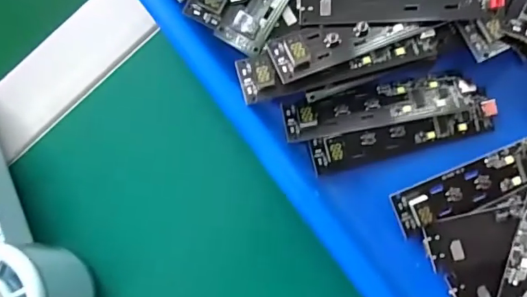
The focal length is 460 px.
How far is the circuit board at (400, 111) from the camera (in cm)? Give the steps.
Edges: (284, 120), (485, 95)
Physical size ≈ 10.0 cm
Size in the image = √((485 - 284)² + (120 - 95)²) = 203 px
Distance from the camera = focal length × physical size / size in the image = 460 × 10.0 / 203 = 22.7 cm
